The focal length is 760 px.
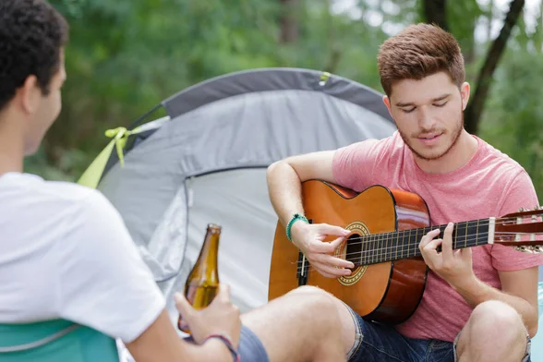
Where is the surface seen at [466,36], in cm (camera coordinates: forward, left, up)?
(391, -101, 75)

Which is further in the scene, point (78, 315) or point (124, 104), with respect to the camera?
point (124, 104)

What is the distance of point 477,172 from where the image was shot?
202cm

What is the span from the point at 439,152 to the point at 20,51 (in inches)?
46.7

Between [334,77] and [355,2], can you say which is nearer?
[334,77]

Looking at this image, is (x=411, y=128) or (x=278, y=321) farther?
(x=411, y=128)

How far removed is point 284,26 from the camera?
8049mm

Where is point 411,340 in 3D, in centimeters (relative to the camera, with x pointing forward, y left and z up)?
(209, -39, -44)

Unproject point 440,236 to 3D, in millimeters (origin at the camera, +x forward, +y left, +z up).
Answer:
(1924, -428, -142)

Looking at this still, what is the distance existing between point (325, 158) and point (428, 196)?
507 mm

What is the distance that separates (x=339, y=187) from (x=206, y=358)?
1249mm

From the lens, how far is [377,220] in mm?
2221

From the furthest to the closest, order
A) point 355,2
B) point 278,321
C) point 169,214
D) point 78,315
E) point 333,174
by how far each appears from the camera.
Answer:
1. point 355,2
2. point 169,214
3. point 333,174
4. point 278,321
5. point 78,315

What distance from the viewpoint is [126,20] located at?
592cm

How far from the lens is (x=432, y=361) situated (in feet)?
6.56

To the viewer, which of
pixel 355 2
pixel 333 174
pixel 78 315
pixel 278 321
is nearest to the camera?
pixel 78 315

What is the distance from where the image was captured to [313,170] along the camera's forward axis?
2.57 metres

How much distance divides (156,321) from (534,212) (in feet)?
3.12

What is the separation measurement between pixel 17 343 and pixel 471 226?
108 centimetres

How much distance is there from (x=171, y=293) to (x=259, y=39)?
13.5 feet

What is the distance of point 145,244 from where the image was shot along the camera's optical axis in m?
3.17

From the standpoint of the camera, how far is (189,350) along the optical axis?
4.28ft

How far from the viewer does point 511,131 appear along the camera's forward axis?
425 centimetres
